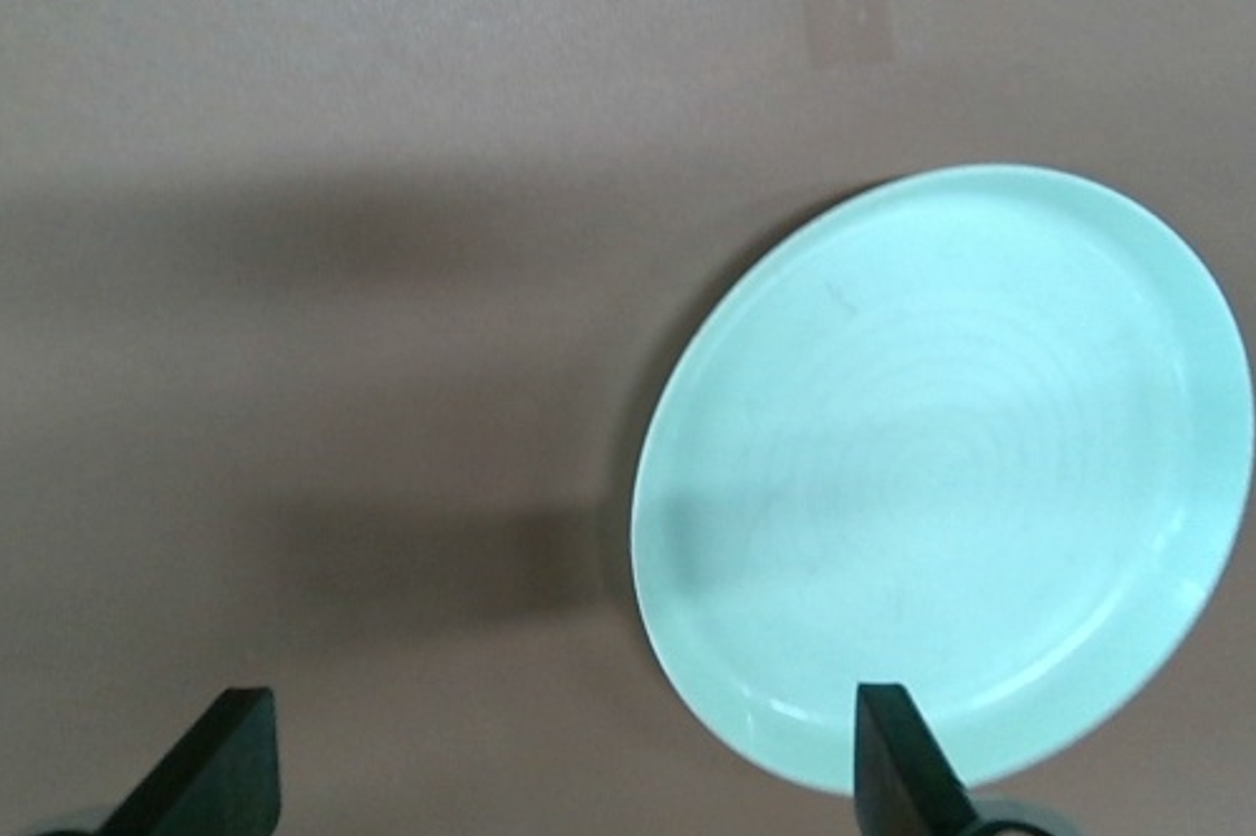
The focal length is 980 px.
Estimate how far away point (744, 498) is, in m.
0.267
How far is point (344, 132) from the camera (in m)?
0.224
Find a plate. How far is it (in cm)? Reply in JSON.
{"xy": [948, 453], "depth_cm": 27.7}
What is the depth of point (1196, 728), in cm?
32.3
